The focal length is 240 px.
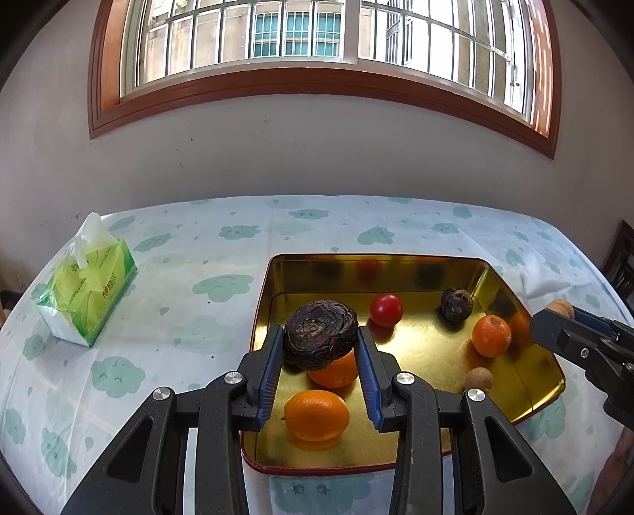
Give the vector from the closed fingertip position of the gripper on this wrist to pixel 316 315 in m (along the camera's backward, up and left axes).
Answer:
(0.013, 0.012, 0.001)

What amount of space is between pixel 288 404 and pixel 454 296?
185mm

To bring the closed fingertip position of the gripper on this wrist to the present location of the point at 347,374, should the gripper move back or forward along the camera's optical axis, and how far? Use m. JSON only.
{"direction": "forward", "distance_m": 0.024}

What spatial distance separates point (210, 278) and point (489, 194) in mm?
776

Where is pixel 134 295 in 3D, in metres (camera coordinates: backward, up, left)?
(-0.228, -0.032, 0.218)

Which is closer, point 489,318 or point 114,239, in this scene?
point 489,318

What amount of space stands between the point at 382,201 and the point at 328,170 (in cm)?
17.2

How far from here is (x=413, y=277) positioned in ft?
0.794

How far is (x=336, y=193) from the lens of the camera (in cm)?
59.0

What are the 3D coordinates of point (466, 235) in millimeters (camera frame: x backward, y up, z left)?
(-376, 59, -264)

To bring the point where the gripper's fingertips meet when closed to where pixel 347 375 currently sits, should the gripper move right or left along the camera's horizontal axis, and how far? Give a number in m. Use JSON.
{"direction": "right", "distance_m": 0.020}

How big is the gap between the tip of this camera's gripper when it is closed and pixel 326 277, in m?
0.109

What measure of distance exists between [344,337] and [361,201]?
0.392 metres

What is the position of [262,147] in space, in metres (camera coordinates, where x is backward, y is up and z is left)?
(-0.512, 0.285, 0.132)

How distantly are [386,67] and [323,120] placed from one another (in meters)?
0.270

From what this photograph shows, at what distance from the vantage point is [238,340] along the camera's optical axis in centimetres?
19.8

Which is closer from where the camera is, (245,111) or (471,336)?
(471,336)

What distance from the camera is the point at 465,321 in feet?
0.725

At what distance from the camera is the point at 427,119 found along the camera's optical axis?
1.580ft

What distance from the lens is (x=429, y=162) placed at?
549mm

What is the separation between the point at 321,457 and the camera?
0.122 meters

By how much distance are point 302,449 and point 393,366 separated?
9.7cm

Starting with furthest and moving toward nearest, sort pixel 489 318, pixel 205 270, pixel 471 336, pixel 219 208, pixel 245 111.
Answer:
1. pixel 245 111
2. pixel 219 208
3. pixel 205 270
4. pixel 471 336
5. pixel 489 318

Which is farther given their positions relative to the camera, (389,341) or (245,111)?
(245,111)

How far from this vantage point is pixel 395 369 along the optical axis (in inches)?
3.33

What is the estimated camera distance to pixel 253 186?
1.849 ft

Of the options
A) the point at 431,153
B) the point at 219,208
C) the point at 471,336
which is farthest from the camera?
the point at 431,153
